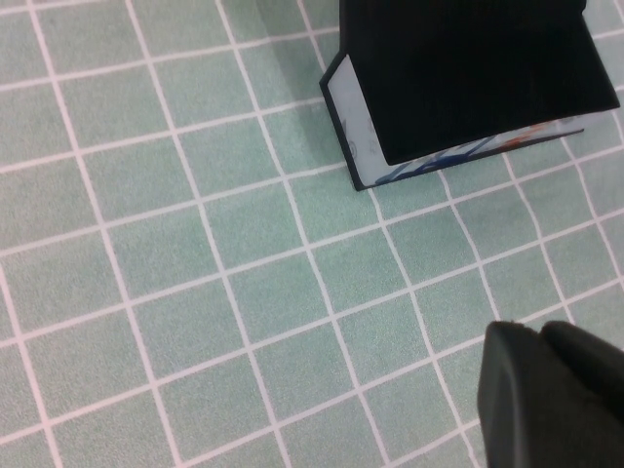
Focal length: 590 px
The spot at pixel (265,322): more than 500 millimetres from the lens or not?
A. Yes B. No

B.

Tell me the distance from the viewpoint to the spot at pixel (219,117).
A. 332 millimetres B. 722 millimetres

A.

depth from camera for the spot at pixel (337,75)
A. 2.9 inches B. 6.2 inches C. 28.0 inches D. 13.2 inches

D.

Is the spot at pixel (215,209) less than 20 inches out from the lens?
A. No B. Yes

B.

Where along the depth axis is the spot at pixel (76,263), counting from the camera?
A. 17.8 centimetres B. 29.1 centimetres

B.

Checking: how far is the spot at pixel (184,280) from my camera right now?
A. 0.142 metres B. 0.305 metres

B.

